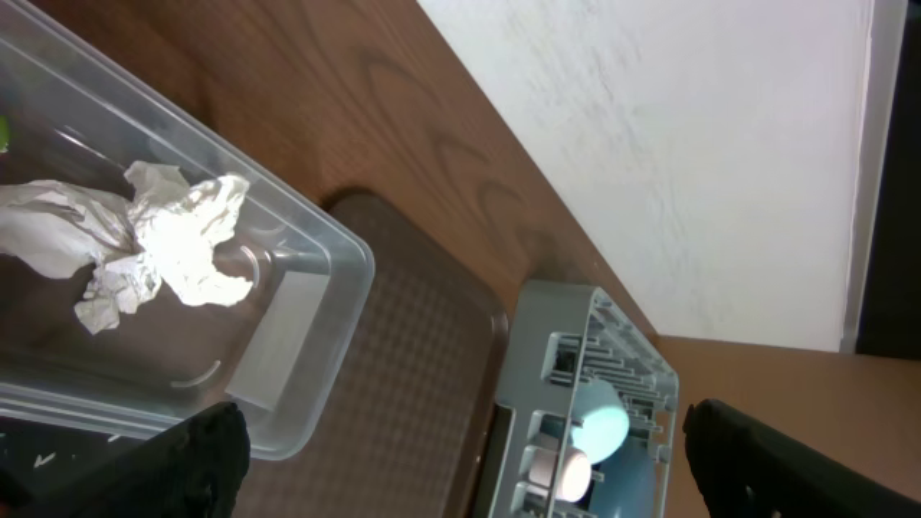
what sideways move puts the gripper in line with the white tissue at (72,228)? 18.8 centimeters left
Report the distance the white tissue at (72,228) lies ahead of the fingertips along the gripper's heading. about 13.6 centimeters
